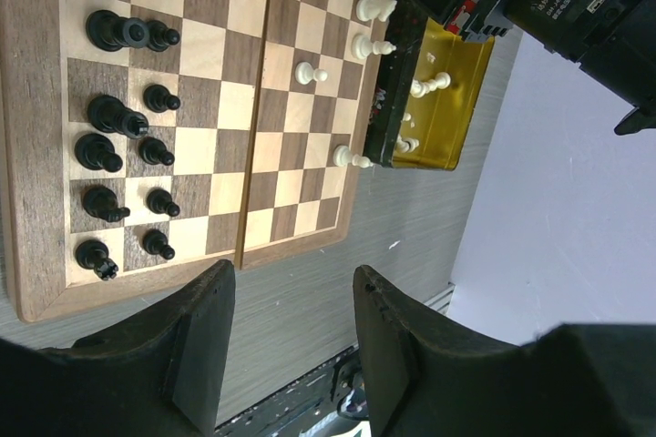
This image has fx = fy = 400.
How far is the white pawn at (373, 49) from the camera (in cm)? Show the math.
Actual size ≈ 3.1 cm
Edges: (351, 43), (386, 54)
Size in pixels = √((386 − 351)² + (54 − 43)²) = 37 px
Distance = focal length × actual size ÷ size in pixels = 400 × 3.1 ÷ 37 = 33.5 cm
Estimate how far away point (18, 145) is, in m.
0.185
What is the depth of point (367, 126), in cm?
38.3
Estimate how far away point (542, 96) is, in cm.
67.2
